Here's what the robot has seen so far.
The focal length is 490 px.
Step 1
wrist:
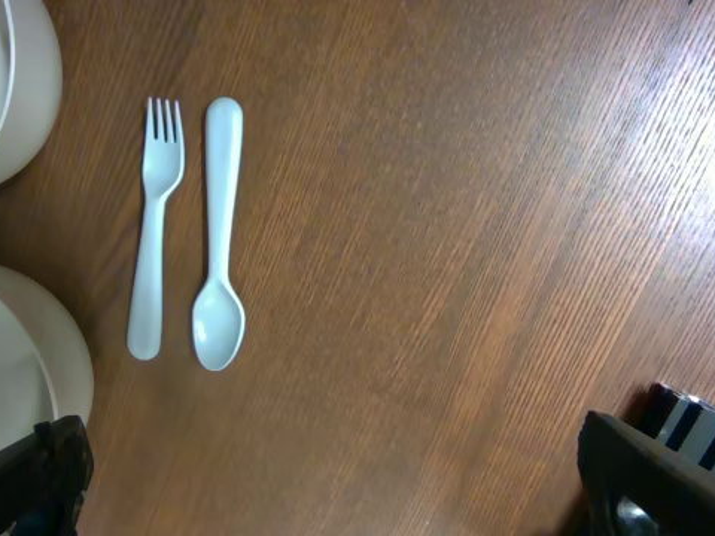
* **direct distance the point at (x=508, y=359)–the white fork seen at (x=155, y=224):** 225 mm
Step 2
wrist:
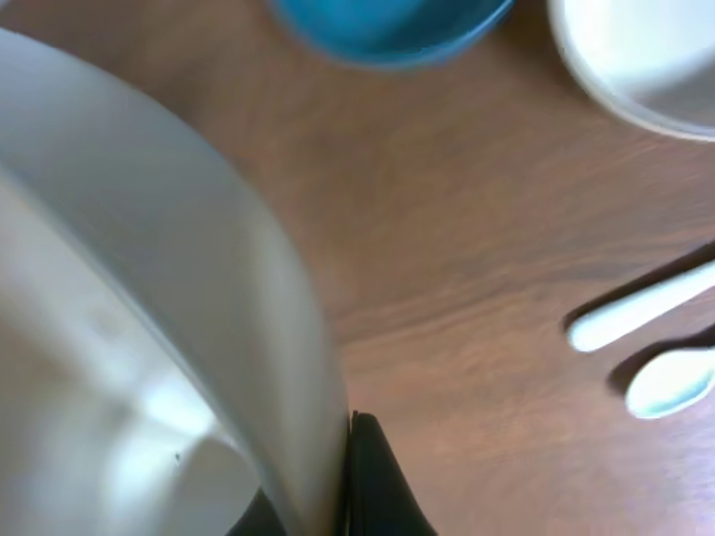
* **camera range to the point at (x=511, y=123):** 323 mm
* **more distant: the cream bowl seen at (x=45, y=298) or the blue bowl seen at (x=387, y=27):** The blue bowl
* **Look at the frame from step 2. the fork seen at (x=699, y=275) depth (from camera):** 295 mm
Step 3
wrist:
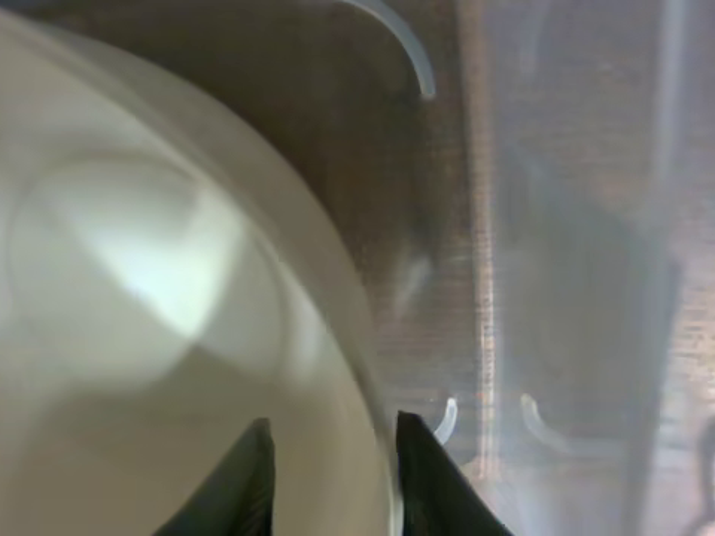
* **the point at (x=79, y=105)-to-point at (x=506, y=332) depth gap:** 28 mm
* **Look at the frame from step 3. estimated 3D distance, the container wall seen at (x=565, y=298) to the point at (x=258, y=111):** 95 mm
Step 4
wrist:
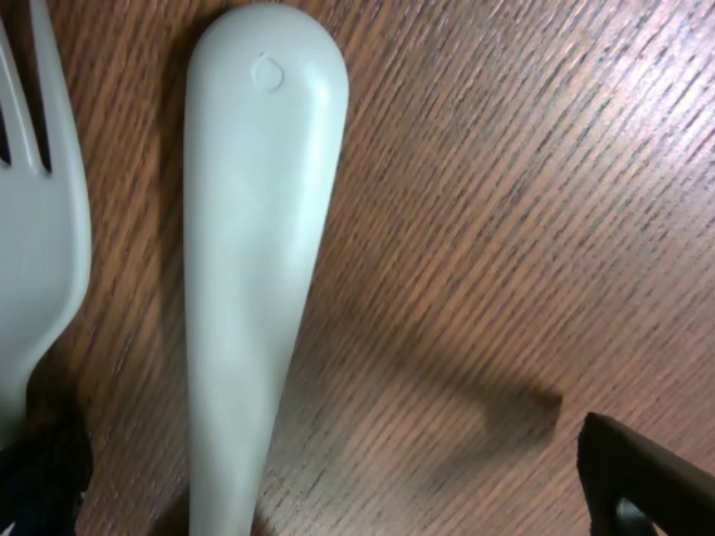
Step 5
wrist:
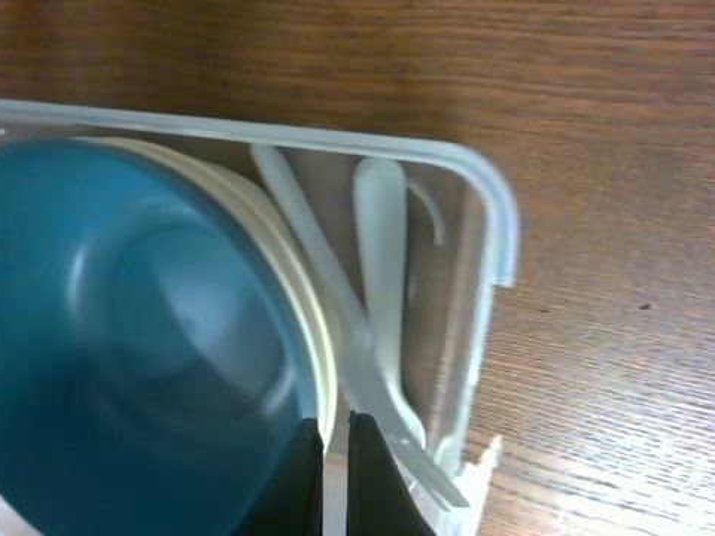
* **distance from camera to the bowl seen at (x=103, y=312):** 229 mm
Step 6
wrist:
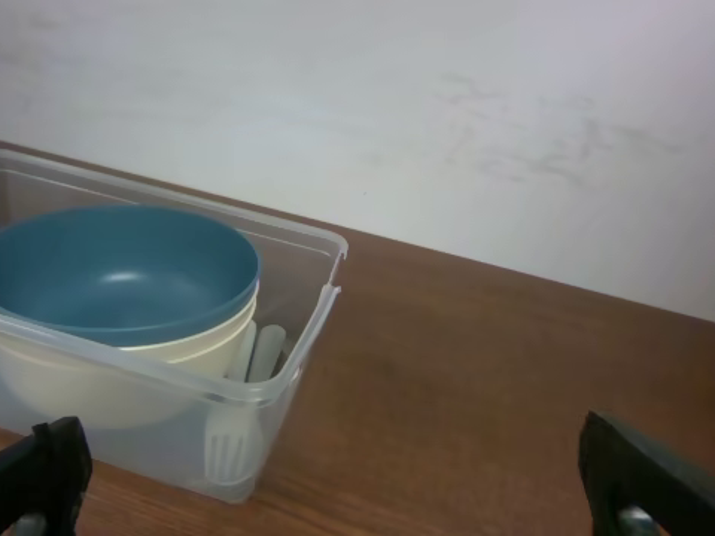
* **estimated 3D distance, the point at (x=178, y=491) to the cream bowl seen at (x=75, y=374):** 92 mm
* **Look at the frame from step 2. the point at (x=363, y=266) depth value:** 358 mm
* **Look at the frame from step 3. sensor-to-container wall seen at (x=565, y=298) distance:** 133 mm
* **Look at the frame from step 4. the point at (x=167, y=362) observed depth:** 87 mm
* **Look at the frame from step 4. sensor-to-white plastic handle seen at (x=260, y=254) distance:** 71 mm
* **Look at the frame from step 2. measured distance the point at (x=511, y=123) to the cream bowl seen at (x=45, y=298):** 287 mm
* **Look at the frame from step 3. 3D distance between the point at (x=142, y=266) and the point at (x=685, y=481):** 175 mm
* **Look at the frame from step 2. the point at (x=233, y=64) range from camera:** 370 mm
